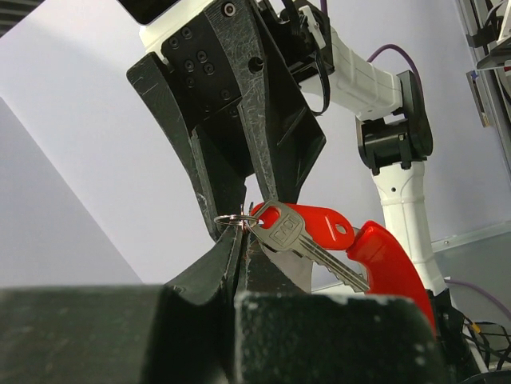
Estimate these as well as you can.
Compute the depth of the keys at (282, 232) in camera coordinates. No need to be exact. Use a full sentence.
Answer:
The distance from the camera to the keys at (282, 232) is 0.14 m.
Please determine whether the surface at (129, 255) is closer to the camera than the surface at (295, 170).
Answer:
No
Find out if the surface at (429, 214) is farther than 0.4 m from the camera
Answer:
Yes
Tell me whether the surface at (27, 108) is closer to the camera than the surface at (467, 298).
Answer:
No
What's nearer the camera in this picture, the surface at (98, 111) or the surface at (212, 138)? Use a full sentence.
Answer:
From the camera's viewpoint, the closer of the surface at (98, 111) and the surface at (212, 138) is the surface at (212, 138).
